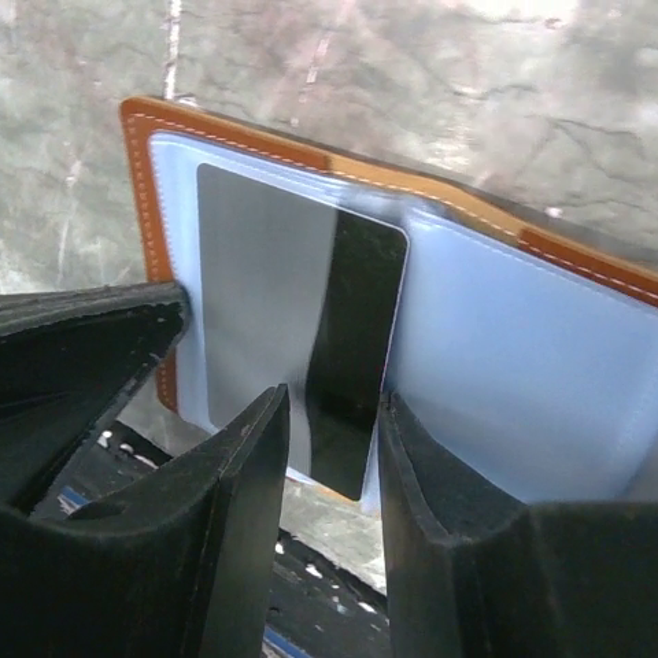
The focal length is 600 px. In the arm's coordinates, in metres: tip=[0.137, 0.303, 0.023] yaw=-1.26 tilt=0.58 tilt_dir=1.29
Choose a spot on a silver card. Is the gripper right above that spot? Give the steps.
Silver card: at (262, 274)
Where the gripper would land: (344, 385)
Offset right in the image ≈ -0.023 m
Offset up in the image ≈ 0.027 m
Image right, in the arm's axes = (cos(yaw), sin(yaw)) = (cos(-1.26), sin(-1.26)) = (0.306, -0.952)
Image up, in the arm's axes = (-sin(yaw), cos(yaw)) = (0.952, 0.306)
Move = offset right × image right + offset up × image up = -0.023 × (0.306, -0.952) + 0.027 × (0.952, 0.306) = (0.019, 0.030) m
New position = tip + move = (0.137, 0.303) + (0.019, 0.030) = (0.156, 0.333) m
Length of the move = √(0.019² + 0.030²) = 0.036 m
Lined up (within 0.02 m)? 0.036 ≥ 0.02, so no
